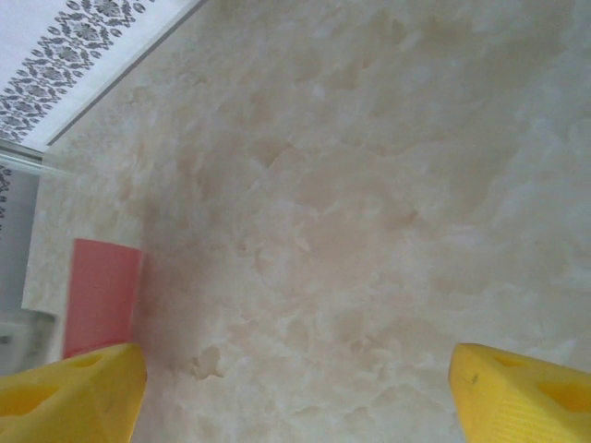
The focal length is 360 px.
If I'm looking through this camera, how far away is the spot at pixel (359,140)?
27.1 centimeters

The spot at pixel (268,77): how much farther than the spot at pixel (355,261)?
9.6 centimeters

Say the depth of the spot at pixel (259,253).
31.3 centimeters

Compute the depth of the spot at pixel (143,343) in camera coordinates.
39.3 centimeters

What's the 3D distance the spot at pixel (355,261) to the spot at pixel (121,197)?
37.2 centimeters

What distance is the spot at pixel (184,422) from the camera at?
32.9 centimeters

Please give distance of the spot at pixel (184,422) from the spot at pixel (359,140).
29.1 centimeters

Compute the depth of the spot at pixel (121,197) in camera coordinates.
49.2 centimeters

